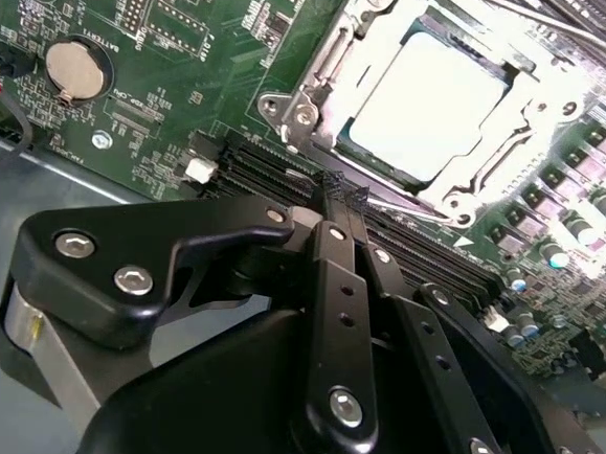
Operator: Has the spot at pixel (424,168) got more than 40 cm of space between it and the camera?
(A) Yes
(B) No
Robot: B
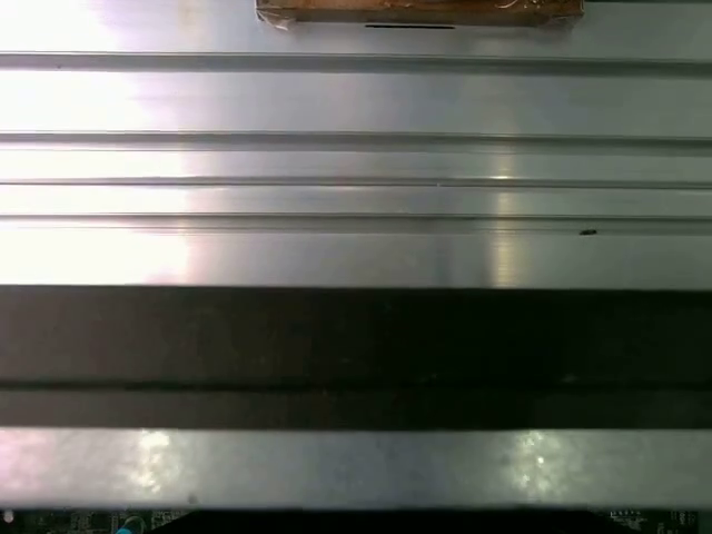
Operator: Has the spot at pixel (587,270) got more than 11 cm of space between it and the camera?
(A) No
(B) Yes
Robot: B
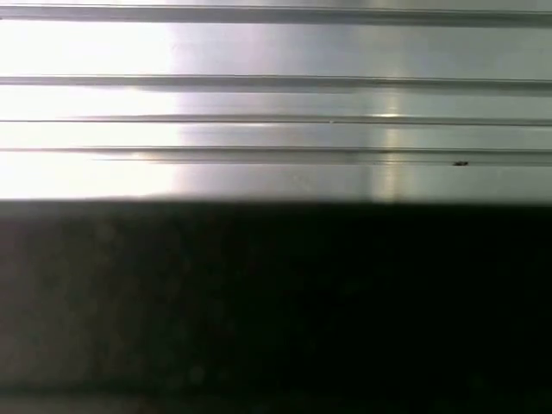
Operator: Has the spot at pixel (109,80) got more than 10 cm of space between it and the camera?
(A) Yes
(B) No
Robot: A
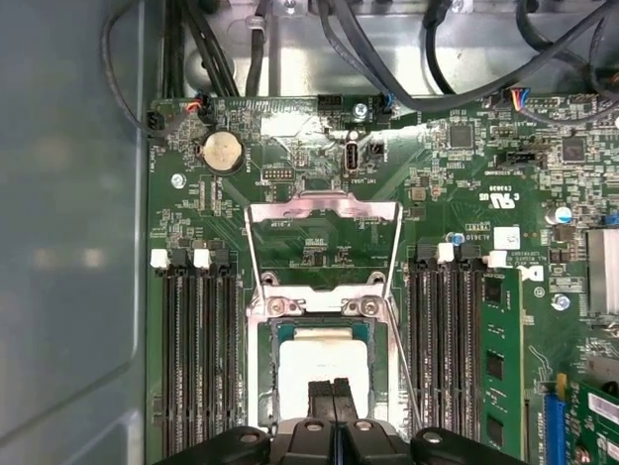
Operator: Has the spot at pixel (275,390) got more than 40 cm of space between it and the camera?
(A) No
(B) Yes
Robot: A
